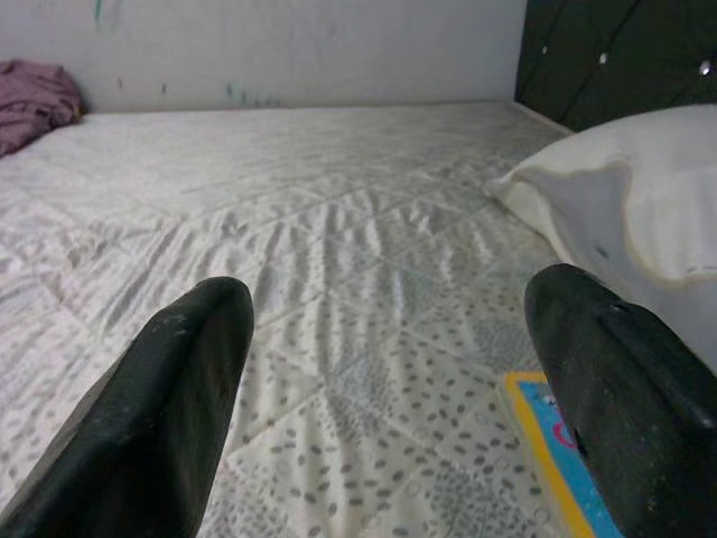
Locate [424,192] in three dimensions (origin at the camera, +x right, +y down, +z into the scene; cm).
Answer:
(10.3, -12.5, 73.5)

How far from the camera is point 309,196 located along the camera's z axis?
72.1 centimetres

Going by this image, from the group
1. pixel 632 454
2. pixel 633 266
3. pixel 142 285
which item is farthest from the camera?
pixel 142 285

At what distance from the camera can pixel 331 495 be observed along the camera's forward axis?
0.287 metres

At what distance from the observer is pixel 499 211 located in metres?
0.667

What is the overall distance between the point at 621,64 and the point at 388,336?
30.46 inches

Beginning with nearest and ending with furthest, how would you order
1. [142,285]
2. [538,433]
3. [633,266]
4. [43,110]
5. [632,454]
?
[632,454]
[538,433]
[633,266]
[142,285]
[43,110]

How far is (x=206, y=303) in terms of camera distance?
0.081 metres

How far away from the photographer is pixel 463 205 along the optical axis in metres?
0.690

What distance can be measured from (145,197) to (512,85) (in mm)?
1061

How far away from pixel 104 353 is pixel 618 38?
988 millimetres

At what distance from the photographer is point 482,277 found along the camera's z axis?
51.4 centimetres

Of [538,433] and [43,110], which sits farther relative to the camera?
[43,110]

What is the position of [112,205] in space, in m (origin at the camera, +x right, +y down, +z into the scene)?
(-0.388, -0.099, 0.708)

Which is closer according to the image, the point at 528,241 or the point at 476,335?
the point at 476,335

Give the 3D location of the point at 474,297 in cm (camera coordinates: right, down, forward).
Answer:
(12.0, 3.0, 47.8)

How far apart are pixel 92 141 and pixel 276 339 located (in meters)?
0.900

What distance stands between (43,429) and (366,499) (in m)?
0.244

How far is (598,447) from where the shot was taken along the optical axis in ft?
0.247

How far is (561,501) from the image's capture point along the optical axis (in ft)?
0.918

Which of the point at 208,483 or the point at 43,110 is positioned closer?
the point at 208,483

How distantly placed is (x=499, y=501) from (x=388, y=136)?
34.38 inches

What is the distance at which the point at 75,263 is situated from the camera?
0.552 meters
